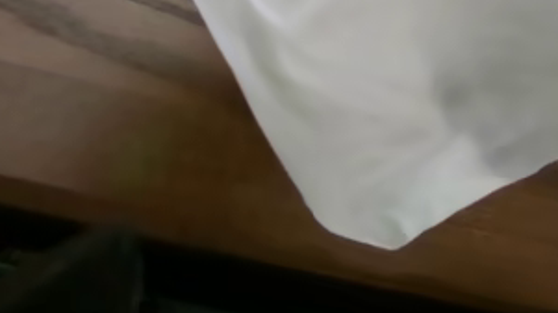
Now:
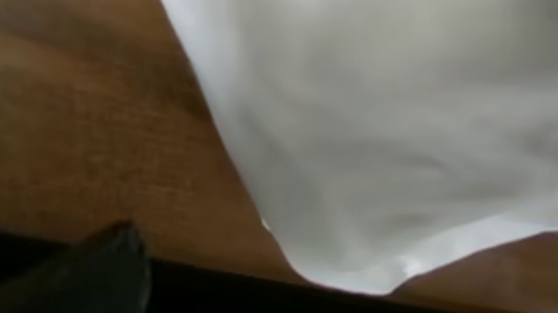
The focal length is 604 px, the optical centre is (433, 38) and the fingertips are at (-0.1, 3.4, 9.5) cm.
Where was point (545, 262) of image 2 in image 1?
[529, 237]
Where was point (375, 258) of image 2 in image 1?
[378, 223]
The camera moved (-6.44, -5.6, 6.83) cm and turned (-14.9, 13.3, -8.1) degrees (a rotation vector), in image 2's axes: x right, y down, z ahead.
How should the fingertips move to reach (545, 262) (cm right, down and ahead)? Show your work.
Same point in image 1: (529, 237)
Lens distortion: small
Corrected for the turn = (529, 237) rotated by (14.9, -13.3, 8.1) degrees = (370, 74)
Disparity in y = 74 - 262 = -188 px
Pixels from centre = 74 - 38 = 36 px
Depth = (focal length · move down - pixels from centre · move ahead) / disparity = (604 · (-5.6) - 36 · 6.83) / (-188) = (-3382.4 - 245.88) / (-188) = -3628.28 / (-188) = 19.3 cm
Right of the camera = (x - centre x) · depth / focal length = (545 - 433) · 19.3 / 604 = 3.6 cm
Down from the camera = (y - centre y) · depth / focal length = (262 - 38) · 19.3 / 604 = 7.2 cm
From the fingertips = (right, down, depth) - fingertips = (3.6, 7.2, 19.3) - (-0.1, 3.4, 9.5) = (3.7, 3.8, 9.8) cm
Is that point where the fingertips would close? no
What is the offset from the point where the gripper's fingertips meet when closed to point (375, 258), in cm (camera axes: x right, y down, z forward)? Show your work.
Same point in image 1: (378, 223)
Lens distortion: small
Corrected for the turn = (378, 223) rotated by (14.9, -13.3, 8.1) degrees = (221, 46)
Disparity in y = 46 - 258 = -212 px
Pixels from centre = 46 - 38 = 8 px
Depth = (focal length · move down - pixels from centre · move ahead) / disparity = (604 · (-5.6) - 8 · 6.83) / (-212) = (-3382.4 - 54.64) / (-212) = -3437.04 / (-212) = 16.2 cm
Right of the camera = (x - centre x) · depth / focal length = (375 - 433) · 16.2 / 604 = -1.6 cm
Down from the camera = (y - centre y) · depth / focal length = (258 - 38) · 16.2 / 604 = 5.9 cm
From the fingertips = (right, down, depth) - fingertips = (-1.6, 5.9, 16.2) - (-0.1, 3.4, 9.5) = (-1.5, 2.5, 6.7) cm
Is that point where the fingertips would close? no
